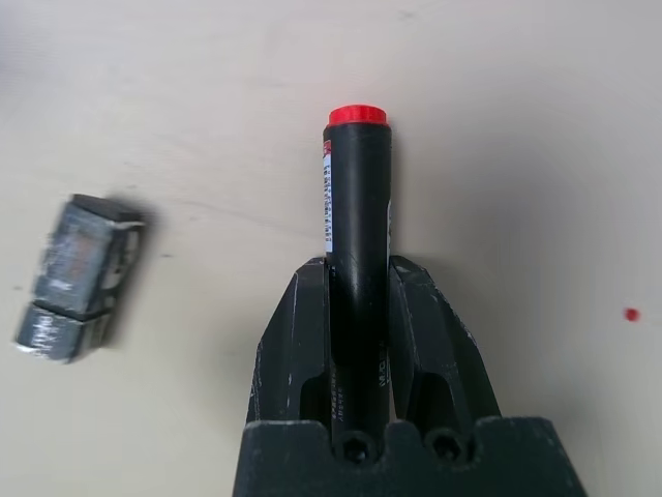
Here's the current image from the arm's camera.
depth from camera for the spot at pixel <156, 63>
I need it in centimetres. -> Estimated at 11.4cm.
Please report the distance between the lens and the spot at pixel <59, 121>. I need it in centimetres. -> Close to 11.5cm.
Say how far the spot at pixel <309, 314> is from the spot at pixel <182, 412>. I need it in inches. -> My estimate is 2.2in.
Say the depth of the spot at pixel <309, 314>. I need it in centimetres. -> About 9.1cm from the camera.
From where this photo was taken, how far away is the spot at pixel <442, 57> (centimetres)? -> 11.5cm, roughly.
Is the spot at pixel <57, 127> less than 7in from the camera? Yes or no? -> yes
